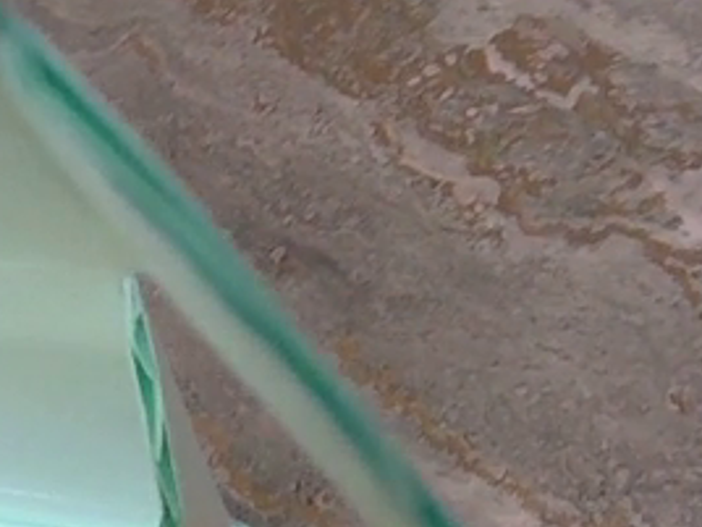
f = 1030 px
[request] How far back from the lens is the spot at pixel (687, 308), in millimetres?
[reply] It's roughly 204 millimetres from the lens.
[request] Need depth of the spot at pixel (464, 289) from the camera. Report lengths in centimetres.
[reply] The camera is 20.7 centimetres from the spot at pixel (464, 289).
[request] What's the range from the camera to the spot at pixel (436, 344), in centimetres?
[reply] Approximately 20.4 centimetres.
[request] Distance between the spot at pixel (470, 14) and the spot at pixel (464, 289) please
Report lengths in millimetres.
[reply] roughly 61 millimetres
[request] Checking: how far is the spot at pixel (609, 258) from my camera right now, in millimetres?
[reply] It's roughly 207 millimetres from the lens.
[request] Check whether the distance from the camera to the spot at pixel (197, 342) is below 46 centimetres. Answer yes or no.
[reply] yes
